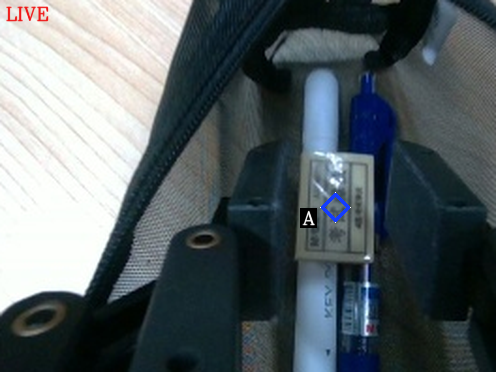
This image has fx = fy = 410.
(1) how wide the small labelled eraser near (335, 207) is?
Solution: 1.8 cm
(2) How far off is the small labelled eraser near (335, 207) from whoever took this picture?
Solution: 9.8 cm
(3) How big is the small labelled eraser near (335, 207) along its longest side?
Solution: 2.8 cm
